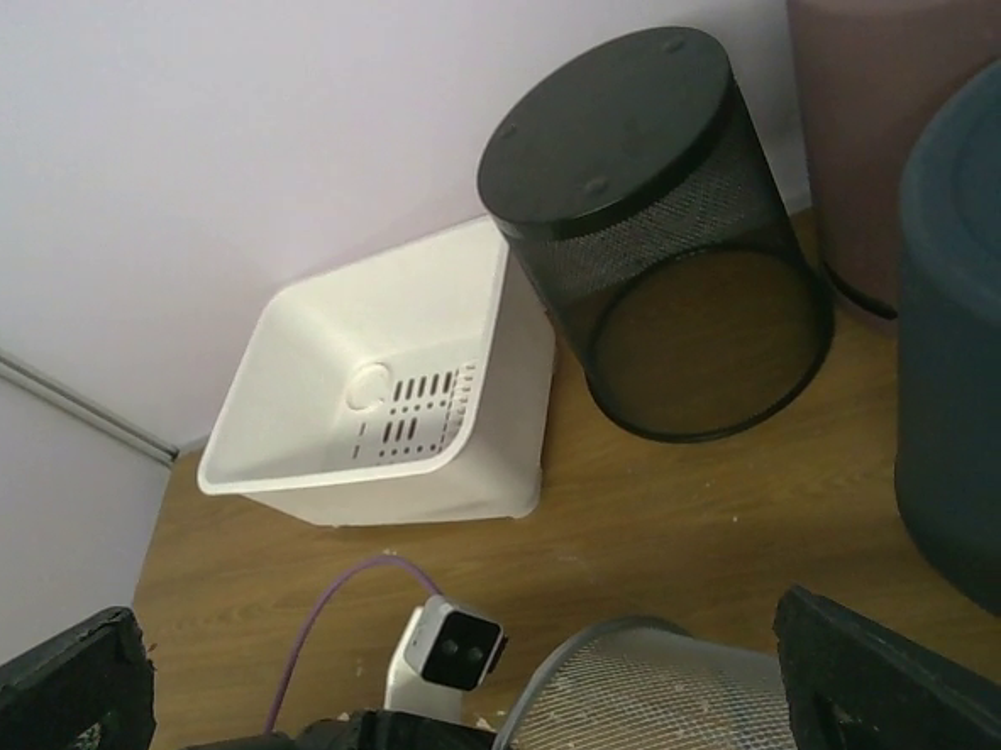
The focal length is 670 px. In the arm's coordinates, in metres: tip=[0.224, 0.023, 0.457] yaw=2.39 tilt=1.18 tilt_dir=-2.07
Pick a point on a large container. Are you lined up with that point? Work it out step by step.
Large container: pixel (951, 317)
Going straight down, the gripper lands: below the picture
Offset right in the picture ≈ 0.119 m
Offset up in the picture ≈ 0.157 m
Picture right, in the arm's axes = (cos(yaw), sin(yaw)) = (cos(2.39), sin(2.39)) = (-0.731, 0.683)
Picture up, in the arm's axes = (-sin(yaw), cos(yaw)) = (-0.683, -0.731)
Move = offset right × picture right + offset up × picture up = 0.119 × (-0.731, 0.683) + 0.157 × (-0.683, -0.731) = (-0.194, -0.033) m
New position = tip + move = (0.224, 0.023) + (-0.194, -0.033) = (0.030, -0.010) m
Length of the move = √((-0.194)² + (-0.033)²) = 0.197 m
Lined up (within 0.02 m)? 0.197 ≥ 0.02, so no
